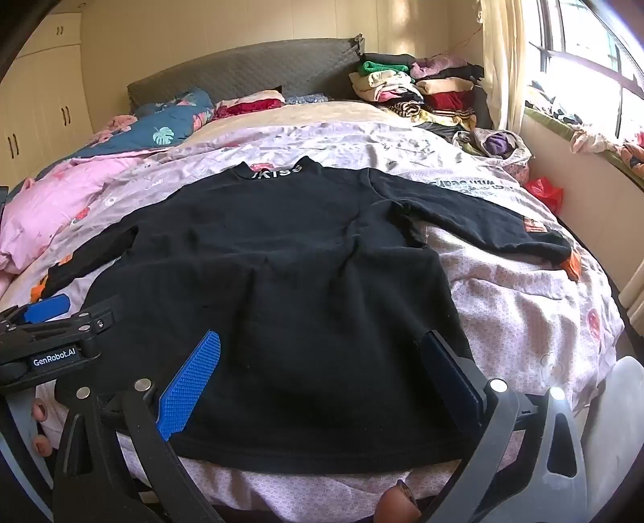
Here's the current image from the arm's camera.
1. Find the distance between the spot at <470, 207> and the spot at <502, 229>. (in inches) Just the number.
2.4
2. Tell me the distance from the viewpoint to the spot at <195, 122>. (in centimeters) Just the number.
108.7
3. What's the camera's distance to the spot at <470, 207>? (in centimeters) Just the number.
31.8
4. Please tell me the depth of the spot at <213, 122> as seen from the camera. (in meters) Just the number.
1.355
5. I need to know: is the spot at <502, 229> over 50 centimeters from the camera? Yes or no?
no
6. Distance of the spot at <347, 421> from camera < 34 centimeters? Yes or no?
yes
